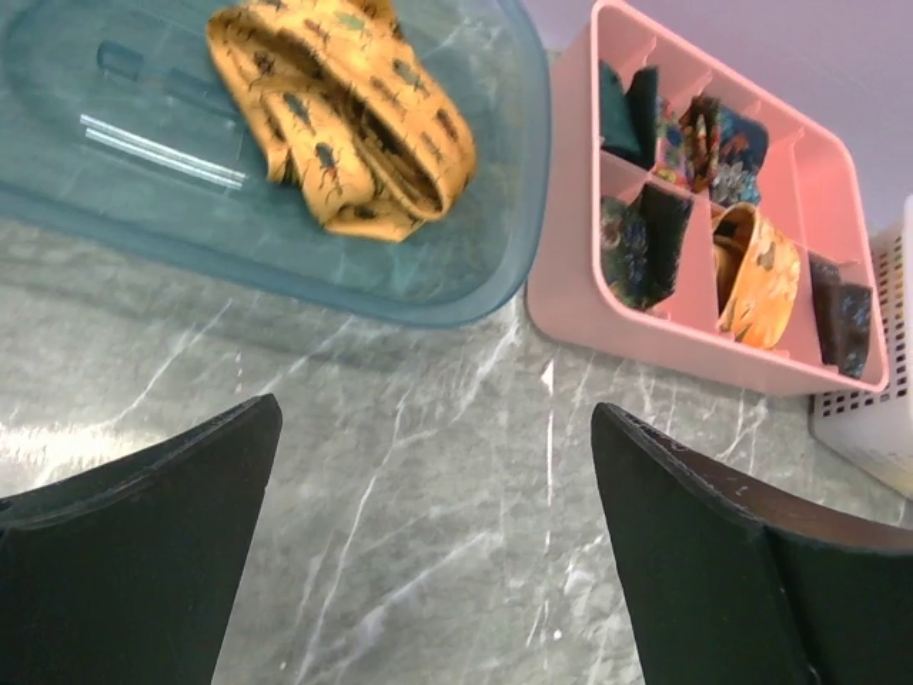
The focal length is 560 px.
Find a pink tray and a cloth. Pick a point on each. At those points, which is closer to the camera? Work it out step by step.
Pink tray: at (809, 189), depth ≈ 51.4 cm
Cloth: at (350, 122), depth ≈ 30.8 cm
Depths: 30.8 < 51.4
Closer: cloth
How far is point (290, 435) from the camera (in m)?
0.294
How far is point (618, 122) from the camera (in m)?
0.371
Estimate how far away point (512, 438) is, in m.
0.359
